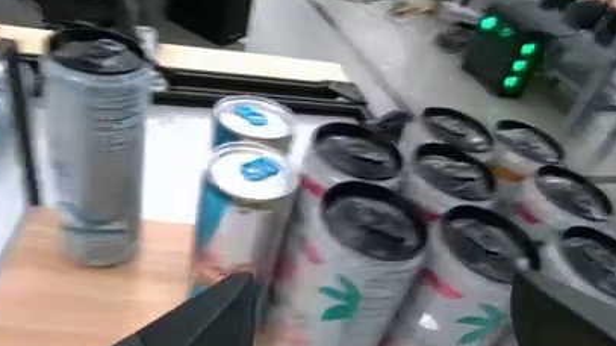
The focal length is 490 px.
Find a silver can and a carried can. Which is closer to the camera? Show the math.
Silver can: pixel (252, 120), depth ≈ 30.7 cm
Carried can: pixel (96, 73), depth ≈ 26.5 cm
Comparison: 26.5 < 30.7
Closer to the camera: carried can
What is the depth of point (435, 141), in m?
0.30
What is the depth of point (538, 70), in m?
3.46
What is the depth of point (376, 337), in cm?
25.1
